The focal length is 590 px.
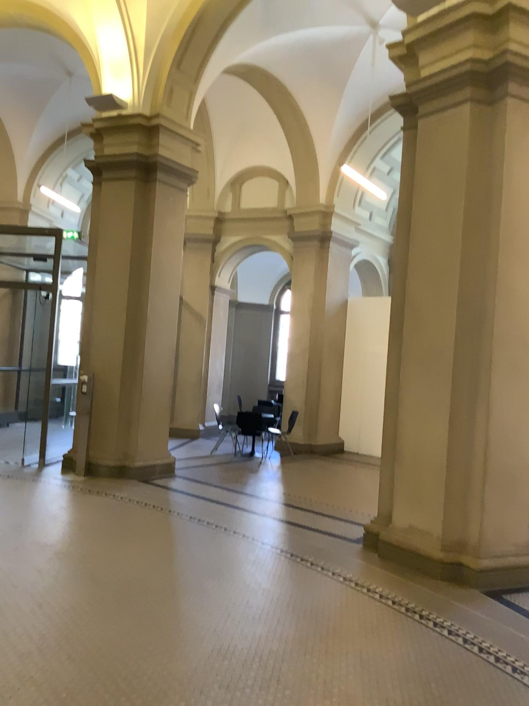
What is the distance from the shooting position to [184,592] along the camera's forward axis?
13.1ft

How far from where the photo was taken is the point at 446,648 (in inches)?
138

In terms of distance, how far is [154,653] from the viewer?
3150 millimetres

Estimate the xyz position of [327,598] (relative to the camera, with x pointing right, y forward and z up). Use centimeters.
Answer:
(45, 411, -177)

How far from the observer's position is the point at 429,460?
195 inches

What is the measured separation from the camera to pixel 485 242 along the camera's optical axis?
482cm

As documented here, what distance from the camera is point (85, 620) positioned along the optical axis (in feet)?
11.4

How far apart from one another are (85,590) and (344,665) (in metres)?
1.78

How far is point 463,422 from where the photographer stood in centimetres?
482

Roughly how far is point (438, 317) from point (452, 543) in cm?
188

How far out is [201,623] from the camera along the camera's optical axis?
11.7 feet

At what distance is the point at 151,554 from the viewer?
468cm

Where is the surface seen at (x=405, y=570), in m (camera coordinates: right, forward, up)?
(1.15, 4.78, -1.83)

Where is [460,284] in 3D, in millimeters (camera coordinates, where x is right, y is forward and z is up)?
(1650, 4922, 513)
